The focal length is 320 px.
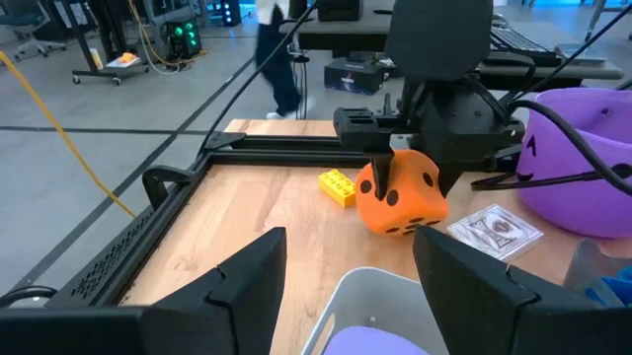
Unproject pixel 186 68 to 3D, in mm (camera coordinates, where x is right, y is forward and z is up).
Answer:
(-1673, 4020, 1423)

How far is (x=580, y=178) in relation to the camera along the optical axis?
1.044 ft

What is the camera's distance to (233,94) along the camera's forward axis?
325.9 cm

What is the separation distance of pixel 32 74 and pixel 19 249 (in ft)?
11.633

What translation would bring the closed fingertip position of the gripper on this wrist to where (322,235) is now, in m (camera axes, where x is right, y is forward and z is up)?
(-0.005, 0.291, -0.049)

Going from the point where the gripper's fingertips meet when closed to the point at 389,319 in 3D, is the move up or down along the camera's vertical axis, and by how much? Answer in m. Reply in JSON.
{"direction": "down", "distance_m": 0.101}

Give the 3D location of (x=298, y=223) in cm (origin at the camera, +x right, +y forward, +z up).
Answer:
(-2.6, 42.1, -5.6)

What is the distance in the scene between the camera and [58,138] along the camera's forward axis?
100.49 inches

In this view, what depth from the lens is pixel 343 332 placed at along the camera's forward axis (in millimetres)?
212

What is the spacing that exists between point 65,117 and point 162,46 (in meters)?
1.602

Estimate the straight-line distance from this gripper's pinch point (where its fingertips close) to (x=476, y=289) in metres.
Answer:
0.047

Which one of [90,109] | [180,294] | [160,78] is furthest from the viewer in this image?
[160,78]

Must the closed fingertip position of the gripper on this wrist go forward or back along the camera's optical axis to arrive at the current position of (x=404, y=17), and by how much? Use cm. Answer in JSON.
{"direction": "forward", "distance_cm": 9.8}

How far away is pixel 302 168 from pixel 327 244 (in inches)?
6.84

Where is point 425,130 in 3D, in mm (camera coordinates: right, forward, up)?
(93, 279, 44)

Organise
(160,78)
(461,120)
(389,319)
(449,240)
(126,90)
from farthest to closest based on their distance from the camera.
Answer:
1. (160,78)
2. (126,90)
3. (389,319)
4. (461,120)
5. (449,240)

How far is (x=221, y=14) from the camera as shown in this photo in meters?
5.374

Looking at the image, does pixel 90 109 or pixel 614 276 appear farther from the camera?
pixel 90 109

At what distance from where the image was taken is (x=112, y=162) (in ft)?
7.352

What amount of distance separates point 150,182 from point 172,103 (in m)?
2.982

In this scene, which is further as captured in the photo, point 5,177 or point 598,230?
point 5,177

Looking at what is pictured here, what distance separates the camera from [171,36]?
402.1 cm

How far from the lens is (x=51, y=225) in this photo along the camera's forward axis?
1712 millimetres

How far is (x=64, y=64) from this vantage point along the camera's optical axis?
4218mm

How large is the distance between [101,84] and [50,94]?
48.0 cm

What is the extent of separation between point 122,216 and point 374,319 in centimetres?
186.1

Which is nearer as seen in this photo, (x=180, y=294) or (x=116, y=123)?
(x=180, y=294)
